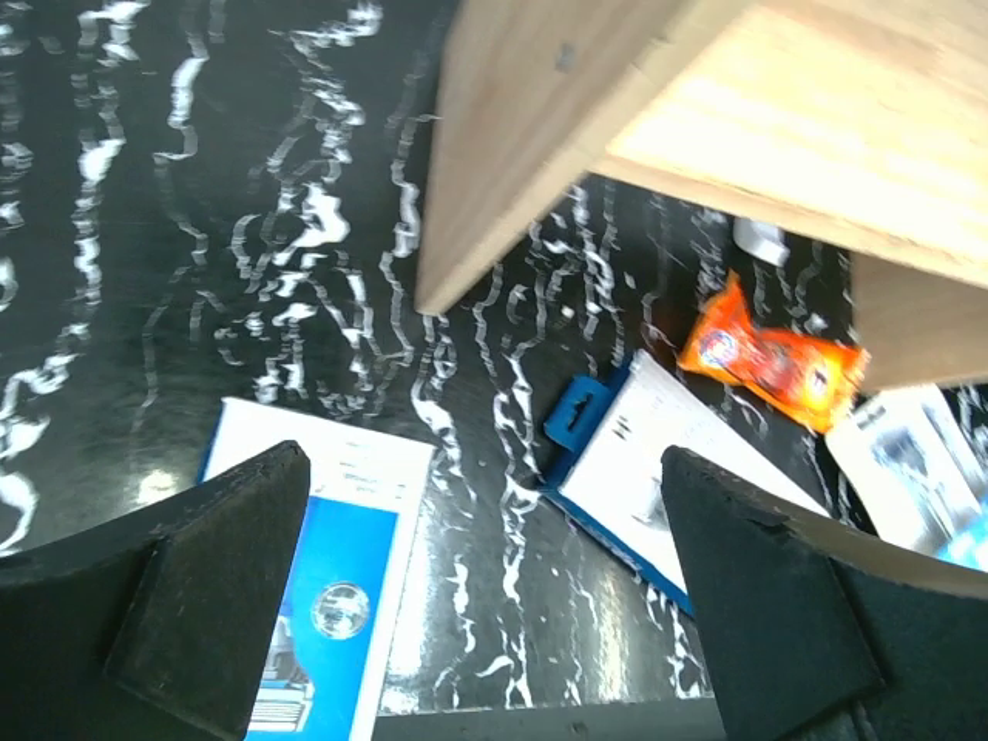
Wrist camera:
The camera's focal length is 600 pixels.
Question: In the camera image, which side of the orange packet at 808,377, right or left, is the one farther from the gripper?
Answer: right

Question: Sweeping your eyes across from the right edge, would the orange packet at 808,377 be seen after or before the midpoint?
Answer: before

